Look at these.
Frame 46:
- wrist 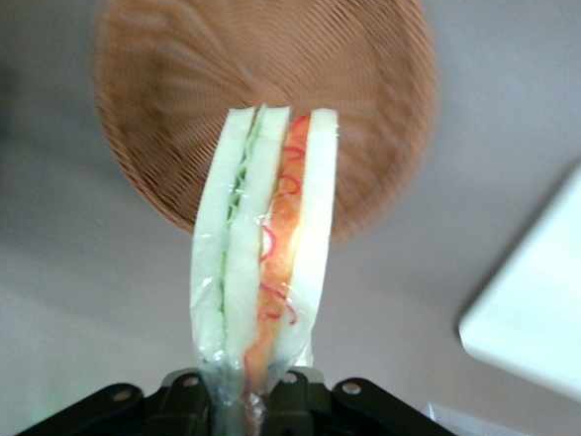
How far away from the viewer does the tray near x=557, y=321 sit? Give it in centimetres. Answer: 45.7
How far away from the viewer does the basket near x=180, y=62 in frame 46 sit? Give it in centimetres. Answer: 36.0
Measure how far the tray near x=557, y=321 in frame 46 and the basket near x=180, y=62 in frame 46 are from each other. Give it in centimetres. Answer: 51.8
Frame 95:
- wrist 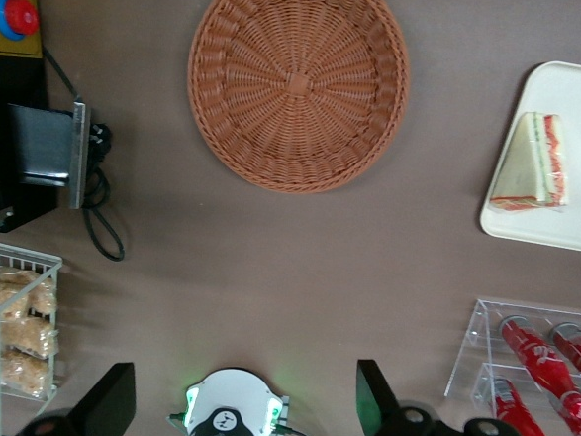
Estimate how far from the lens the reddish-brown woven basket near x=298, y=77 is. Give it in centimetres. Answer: 54.4
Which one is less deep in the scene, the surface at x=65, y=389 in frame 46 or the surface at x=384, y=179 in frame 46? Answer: surface at x=384, y=179 in frame 46
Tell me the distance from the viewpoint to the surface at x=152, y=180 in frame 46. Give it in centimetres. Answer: 37.7
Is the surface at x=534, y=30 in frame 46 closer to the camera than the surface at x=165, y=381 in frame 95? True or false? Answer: True
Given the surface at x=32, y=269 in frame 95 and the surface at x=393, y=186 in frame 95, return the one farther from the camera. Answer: surface at x=32, y=269 in frame 95
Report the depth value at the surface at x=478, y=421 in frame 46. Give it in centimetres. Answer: 53.7
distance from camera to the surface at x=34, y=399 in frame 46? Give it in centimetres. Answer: 58.1
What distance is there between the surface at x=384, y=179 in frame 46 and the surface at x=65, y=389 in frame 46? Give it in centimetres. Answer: 54.5
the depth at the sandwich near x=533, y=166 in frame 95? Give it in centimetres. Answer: 50.7
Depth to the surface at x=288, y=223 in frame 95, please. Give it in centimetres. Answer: 63.4
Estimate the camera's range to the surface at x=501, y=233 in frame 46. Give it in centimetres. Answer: 41.9
